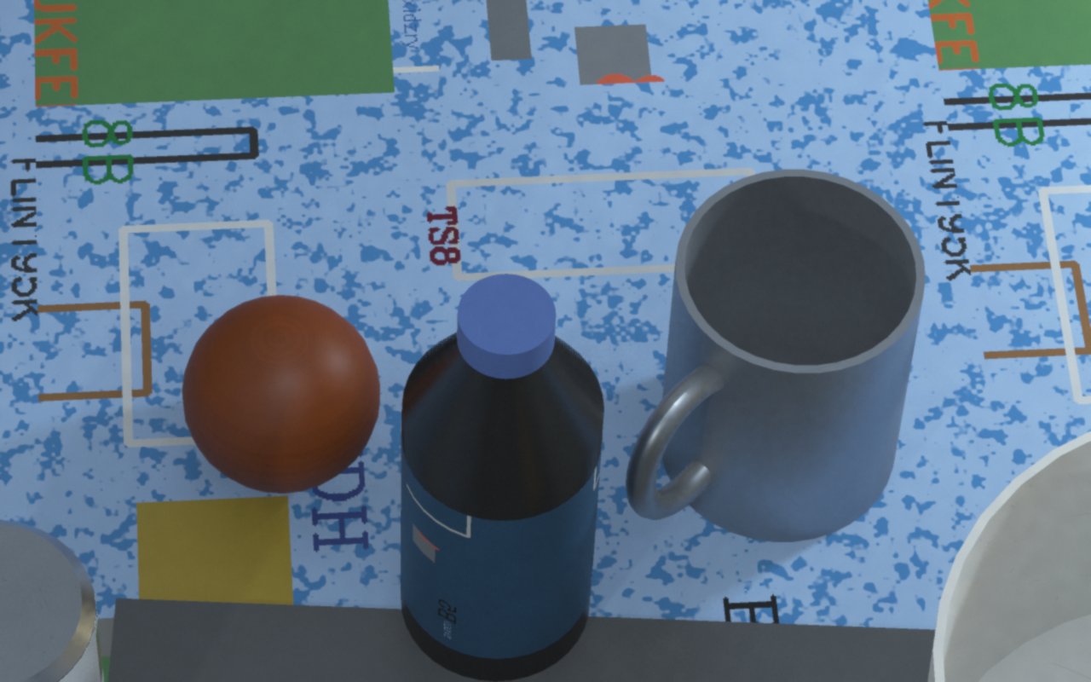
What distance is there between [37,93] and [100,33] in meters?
0.035

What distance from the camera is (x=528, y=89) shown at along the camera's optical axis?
1.593m

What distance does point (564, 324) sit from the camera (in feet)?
5.034

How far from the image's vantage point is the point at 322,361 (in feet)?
4.746

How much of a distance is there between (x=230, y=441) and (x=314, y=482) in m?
0.034

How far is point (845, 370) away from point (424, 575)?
0.151 metres

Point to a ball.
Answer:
[281,394]

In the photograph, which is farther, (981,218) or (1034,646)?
(981,218)

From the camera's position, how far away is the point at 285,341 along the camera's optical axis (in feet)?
4.744

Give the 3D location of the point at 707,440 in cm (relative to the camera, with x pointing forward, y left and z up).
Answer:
(145.4, -5.4, -3.3)

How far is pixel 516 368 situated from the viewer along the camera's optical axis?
132.9 centimetres

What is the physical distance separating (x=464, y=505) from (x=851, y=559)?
0.577ft

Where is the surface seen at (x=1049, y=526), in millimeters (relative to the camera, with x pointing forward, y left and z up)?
(1404, -162, -59)

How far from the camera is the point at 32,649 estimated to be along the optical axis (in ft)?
4.303

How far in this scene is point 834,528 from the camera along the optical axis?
1486 millimetres

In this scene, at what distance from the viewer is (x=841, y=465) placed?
1454 mm

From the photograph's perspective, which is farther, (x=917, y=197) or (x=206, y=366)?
(x=917, y=197)

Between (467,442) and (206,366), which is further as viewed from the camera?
(206,366)
